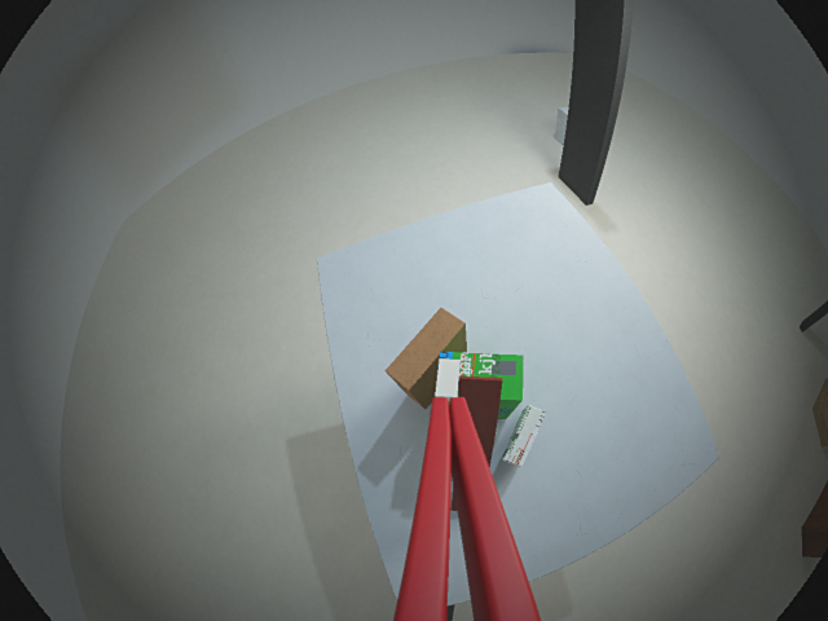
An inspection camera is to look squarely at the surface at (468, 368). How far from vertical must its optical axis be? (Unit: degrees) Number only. 0
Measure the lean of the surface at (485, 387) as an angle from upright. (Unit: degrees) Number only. 43
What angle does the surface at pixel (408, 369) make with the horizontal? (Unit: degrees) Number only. 0
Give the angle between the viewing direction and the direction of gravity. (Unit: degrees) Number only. 30
